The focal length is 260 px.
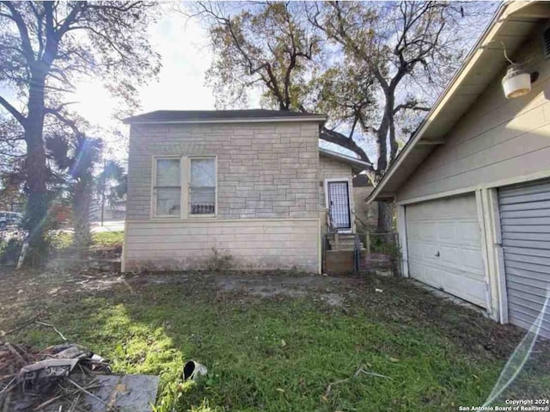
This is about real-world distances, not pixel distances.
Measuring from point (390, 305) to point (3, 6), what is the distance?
46.5 feet

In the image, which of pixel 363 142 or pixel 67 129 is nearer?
pixel 67 129

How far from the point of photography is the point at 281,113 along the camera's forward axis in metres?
7.38

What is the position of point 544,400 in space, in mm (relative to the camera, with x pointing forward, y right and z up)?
(2215, 2330, -1680)

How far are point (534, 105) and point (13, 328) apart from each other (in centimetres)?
753

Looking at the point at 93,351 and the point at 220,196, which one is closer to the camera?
the point at 93,351

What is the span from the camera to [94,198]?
33.1 ft

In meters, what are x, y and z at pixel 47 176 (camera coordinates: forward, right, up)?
(9.23, -8.20, 1.05)

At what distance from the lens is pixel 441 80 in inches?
479

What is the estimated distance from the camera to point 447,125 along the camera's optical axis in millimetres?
4535

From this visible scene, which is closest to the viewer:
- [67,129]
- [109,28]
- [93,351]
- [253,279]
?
[93,351]

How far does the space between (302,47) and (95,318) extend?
47.5 feet

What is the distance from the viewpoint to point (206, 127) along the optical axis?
7.05 meters

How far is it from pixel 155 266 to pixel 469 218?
7.11 m

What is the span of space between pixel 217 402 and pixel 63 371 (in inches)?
54.9

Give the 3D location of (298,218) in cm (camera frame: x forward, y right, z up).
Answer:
(687, 63, -32)

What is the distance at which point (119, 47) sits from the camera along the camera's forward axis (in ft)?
33.1

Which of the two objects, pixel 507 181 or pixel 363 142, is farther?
pixel 363 142

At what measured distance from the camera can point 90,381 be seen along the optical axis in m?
2.32

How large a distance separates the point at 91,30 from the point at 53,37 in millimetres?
1235

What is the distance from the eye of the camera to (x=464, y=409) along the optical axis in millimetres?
2127

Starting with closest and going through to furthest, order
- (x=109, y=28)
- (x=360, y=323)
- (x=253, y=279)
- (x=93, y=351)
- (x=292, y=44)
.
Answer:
(x=93, y=351)
(x=360, y=323)
(x=253, y=279)
(x=109, y=28)
(x=292, y=44)

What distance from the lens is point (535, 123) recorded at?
3.06 metres
